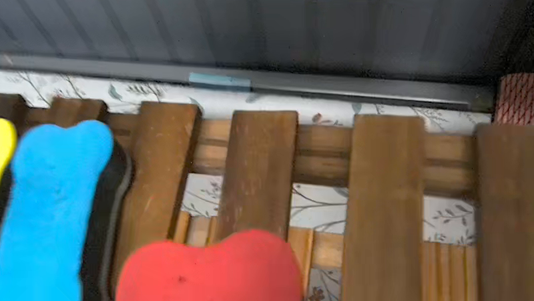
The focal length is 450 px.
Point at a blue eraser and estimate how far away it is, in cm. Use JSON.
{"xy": [50, 237], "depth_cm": 14.0}
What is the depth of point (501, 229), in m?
0.136
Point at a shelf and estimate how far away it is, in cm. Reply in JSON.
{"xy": [384, 245], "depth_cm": 14.1}
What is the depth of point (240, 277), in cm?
9.1
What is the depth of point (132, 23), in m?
0.495
